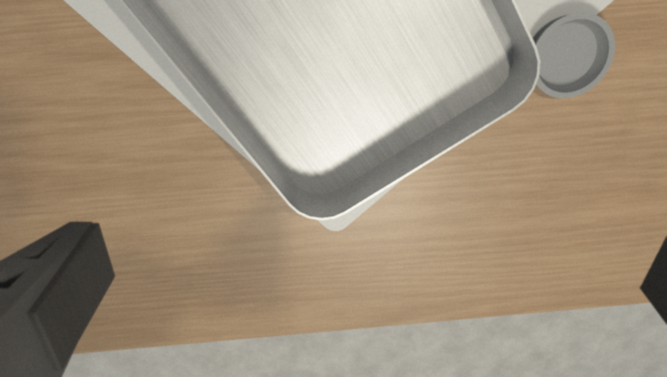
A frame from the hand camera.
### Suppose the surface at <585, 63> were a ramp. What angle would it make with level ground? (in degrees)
0

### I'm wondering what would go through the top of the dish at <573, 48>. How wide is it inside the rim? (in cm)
5

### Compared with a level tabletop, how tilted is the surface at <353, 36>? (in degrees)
0

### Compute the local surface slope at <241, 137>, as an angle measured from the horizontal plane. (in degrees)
90

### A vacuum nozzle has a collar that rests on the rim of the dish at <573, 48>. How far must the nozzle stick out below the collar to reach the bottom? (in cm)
1

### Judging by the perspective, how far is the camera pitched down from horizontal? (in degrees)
64

